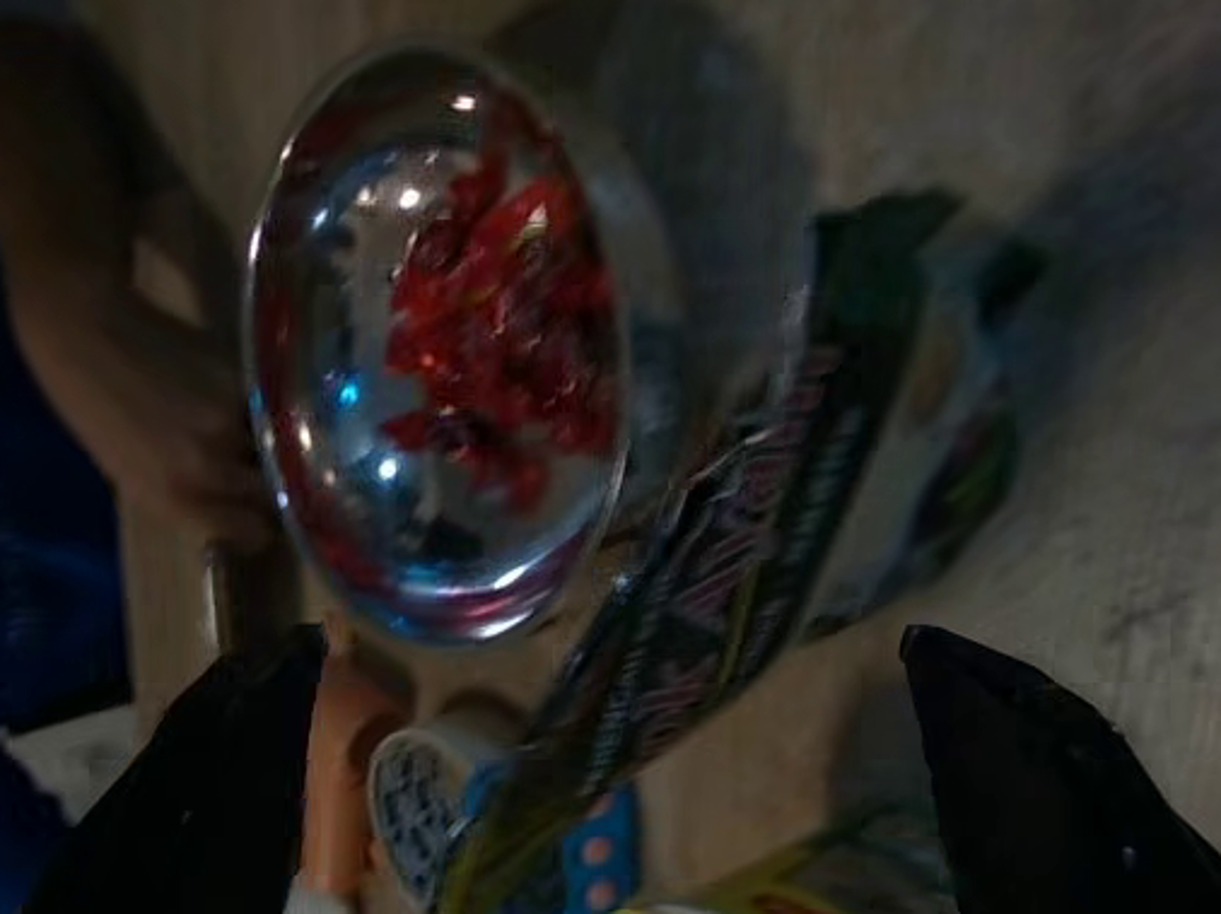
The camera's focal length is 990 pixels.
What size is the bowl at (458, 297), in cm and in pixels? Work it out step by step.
Actual size ~ 16.4 cm
Endpoints: (433, 44), (492, 637)
Apparent size = sqrt((492 - 433)**2 + (637 - 44)**2) = 596 px
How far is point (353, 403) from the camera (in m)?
0.34
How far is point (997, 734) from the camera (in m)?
0.09
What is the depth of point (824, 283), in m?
0.14
